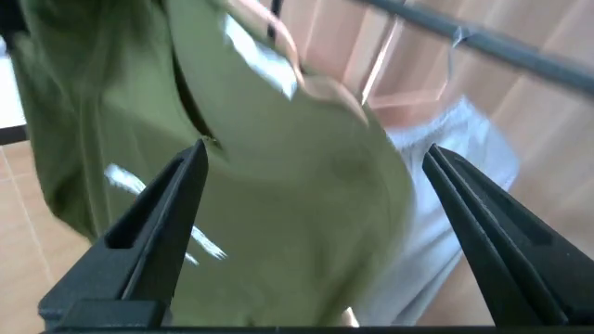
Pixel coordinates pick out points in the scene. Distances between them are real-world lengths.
Work out how far the spot at pixel (561, 189) is from the spot at pixel (448, 90).
27.1 centimetres.
Camera-to-spot at pixel (58, 272) range?
118.3 centimetres.
How far off is the spot at pixel (547, 107) from the spot at pixel (47, 238)?
170.1 centimetres.
The spot at pixel (47, 238) or the spot at pixel (561, 189): which one is nearer the camera?
The spot at pixel (561, 189).
